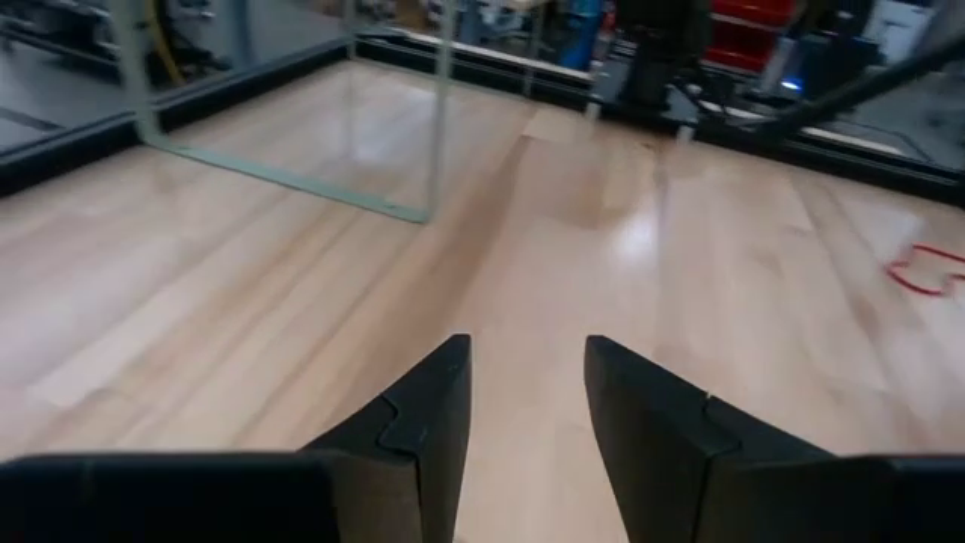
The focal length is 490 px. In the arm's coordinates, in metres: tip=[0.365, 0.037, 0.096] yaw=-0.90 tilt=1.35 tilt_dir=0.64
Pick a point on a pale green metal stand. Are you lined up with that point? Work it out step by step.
Pale green metal stand: at (153, 134)
Where the gripper would land, going straight down: below the image
Gap right in the image ≈ -0.252 m
Gap up in the image ≈ 0.278 m
Image right, in the arm's axes = (cos(yaw), sin(yaw)) = (cos(-0.90), sin(-0.90)) = (0.622, -0.783)
Image up, in the arm's axes = (-sin(yaw), cos(yaw)) = (0.783, 0.622)
Move = gap right × image right + gap up × image up = -0.252 × (0.622, -0.783) + 0.278 × (0.783, 0.622) = (0.061, 0.370) m
Target = tip + move = (0.365, 0.037) + (0.061, 0.370) = (0.426, 0.407) m
Length of the move = √(0.061² + 0.370²) = 0.375 m
Lined up (within 0.02 m)? 0.375 ≥ 0.02, so no
